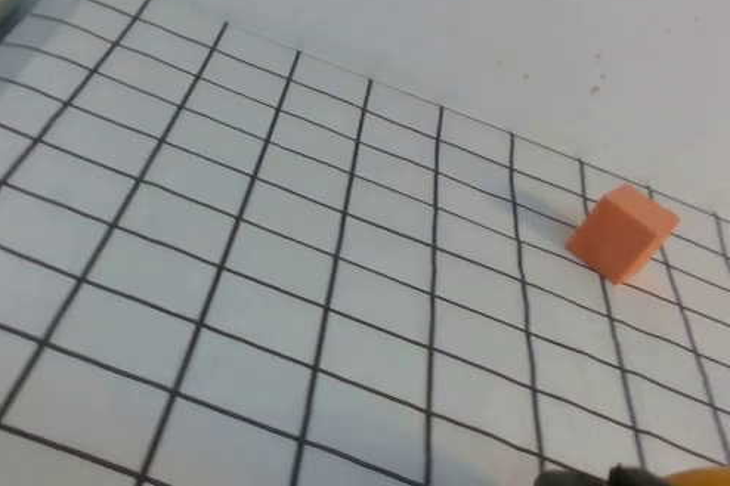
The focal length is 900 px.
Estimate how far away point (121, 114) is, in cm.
46.3
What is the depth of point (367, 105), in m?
0.57
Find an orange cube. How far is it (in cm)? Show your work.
Location: (627, 226)
Endpoints: (594, 269), (649, 198)
Size in the image = √((649 − 594)² + (269 − 198)²) = 90 px
Real size ≈ 5.0 cm
Depth = focal length × real size ÷ size in the image = 900 × 5.0 ÷ 90 = 50.0 cm
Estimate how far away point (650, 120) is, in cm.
58.9
